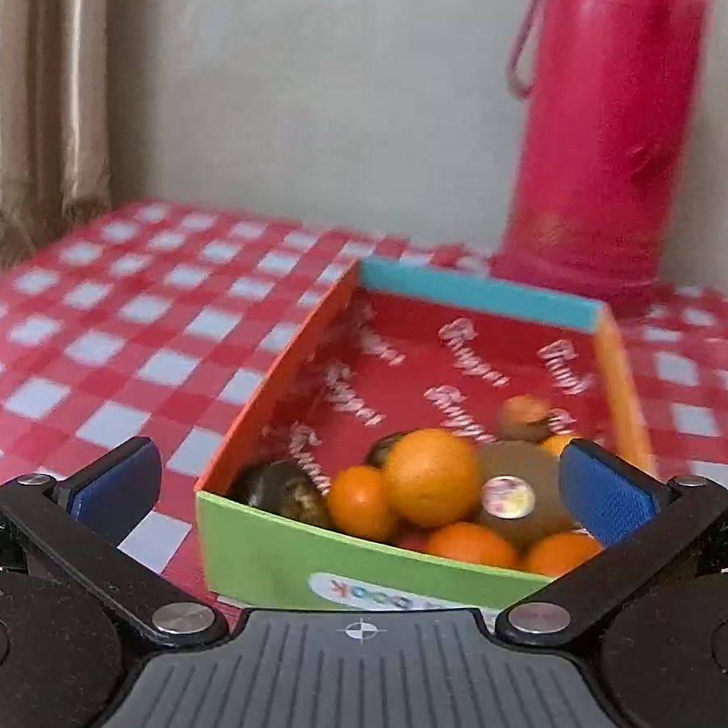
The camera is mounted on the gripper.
Prompt: What's the grasp width for the large orange at (x=432, y=471)? Give it in millimeters.
Response: ~37 mm

Prompt: How far do you reckon the box at (x=400, y=346) is from the large orange at (x=432, y=471)? Give it in millimeters.
Response: ~186 mm

Prompt: Given the large orange at (x=432, y=471) and the box, return the one closer to the camera.
Response: the large orange

